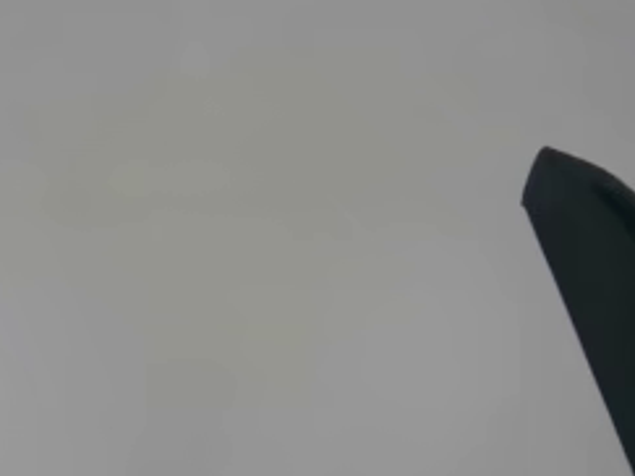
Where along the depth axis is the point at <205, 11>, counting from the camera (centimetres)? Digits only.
42.1
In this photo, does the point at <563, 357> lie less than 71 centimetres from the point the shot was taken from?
yes
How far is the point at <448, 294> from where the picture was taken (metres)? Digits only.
0.309
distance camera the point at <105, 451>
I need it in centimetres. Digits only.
24.6
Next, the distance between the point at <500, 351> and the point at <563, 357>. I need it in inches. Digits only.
0.8
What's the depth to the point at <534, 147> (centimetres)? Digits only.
37.4
